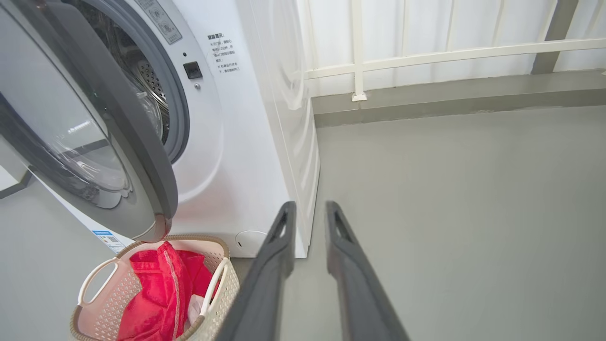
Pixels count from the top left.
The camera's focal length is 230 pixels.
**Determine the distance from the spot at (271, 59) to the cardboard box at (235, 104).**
This image doesn't seem to have a cardboard box in it.

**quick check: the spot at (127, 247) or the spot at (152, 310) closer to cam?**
the spot at (152, 310)

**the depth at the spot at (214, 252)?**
53.3cm

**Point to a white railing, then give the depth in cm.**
(426, 57), 106.2cm

